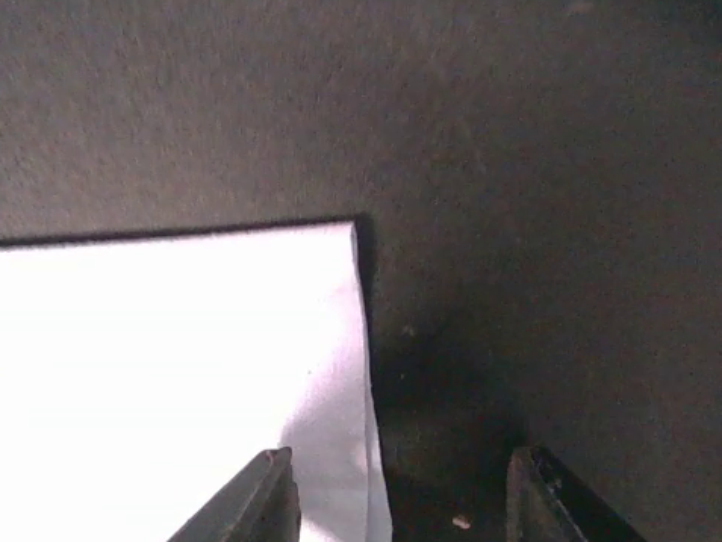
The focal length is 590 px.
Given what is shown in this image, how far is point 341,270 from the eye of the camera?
0.09m

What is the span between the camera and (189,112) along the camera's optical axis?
9.0 cm

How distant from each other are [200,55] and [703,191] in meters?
0.08

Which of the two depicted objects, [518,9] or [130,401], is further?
[130,401]

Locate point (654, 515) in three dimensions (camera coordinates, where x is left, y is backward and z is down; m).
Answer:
(-0.048, -0.094, 0.040)

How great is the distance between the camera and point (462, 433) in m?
0.10

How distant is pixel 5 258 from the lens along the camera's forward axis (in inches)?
3.87

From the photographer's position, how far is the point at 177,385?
9.9cm

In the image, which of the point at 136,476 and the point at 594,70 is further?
the point at 136,476

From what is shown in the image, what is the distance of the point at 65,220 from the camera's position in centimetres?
9.6

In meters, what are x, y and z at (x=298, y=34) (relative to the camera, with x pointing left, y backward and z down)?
(0.009, -0.085, -0.034)

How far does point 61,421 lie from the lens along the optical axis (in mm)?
103

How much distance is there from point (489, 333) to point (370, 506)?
36 mm

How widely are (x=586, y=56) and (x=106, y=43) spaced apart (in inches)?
2.75

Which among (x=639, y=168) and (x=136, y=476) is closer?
(x=639, y=168)

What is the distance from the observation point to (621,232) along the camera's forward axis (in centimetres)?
8.5

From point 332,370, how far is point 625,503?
0.05m

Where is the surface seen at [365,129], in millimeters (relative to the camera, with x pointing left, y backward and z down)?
(-1, -87, -21)

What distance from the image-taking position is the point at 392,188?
88 mm

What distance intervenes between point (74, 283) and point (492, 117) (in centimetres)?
7.1

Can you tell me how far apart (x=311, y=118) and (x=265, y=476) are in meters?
0.05
